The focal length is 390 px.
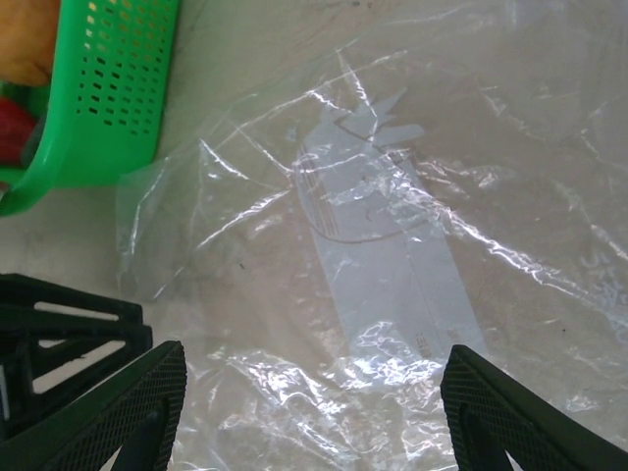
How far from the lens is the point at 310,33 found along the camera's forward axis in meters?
0.243

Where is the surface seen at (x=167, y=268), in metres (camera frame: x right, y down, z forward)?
(-0.106, 0.026, 0.284)

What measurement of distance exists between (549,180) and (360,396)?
151mm

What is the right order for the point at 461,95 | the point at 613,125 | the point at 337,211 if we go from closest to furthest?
the point at 613,125, the point at 461,95, the point at 337,211

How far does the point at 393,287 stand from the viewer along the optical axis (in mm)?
213

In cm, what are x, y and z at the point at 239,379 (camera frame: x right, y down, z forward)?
(-4.7, 9.6, 25.3)

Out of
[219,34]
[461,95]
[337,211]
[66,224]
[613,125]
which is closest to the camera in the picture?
[613,125]

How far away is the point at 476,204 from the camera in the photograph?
19.8 cm

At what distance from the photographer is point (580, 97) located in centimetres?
18.1

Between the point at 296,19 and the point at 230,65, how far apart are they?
0.056 meters

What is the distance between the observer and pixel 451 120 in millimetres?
205

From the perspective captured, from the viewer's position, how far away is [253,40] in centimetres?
26.1

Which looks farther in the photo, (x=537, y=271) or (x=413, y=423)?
(x=413, y=423)

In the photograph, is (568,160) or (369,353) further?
(369,353)

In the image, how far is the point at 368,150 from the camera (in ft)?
0.732

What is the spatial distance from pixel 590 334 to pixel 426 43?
6.61 inches

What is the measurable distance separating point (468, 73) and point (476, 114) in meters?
0.023

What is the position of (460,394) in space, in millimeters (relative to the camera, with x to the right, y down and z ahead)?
(33, 36, 84)

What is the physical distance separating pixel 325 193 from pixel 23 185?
0.536ft

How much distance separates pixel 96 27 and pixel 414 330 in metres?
0.245

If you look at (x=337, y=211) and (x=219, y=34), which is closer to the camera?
(x=337, y=211)

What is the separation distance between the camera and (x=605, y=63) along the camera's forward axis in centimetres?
17.7

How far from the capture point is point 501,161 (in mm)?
194
